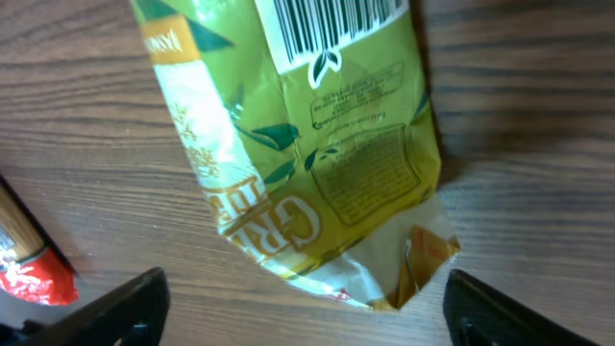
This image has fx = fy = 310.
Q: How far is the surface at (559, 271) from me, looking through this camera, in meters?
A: I'd say 0.121 m.
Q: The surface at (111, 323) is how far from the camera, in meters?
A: I'd estimate 0.069 m.
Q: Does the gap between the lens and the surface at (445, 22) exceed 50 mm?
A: yes
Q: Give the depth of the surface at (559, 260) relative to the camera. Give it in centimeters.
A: About 11.8 cm from the camera.
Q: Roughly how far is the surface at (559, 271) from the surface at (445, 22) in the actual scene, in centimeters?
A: Around 10.6 cm, point to point.
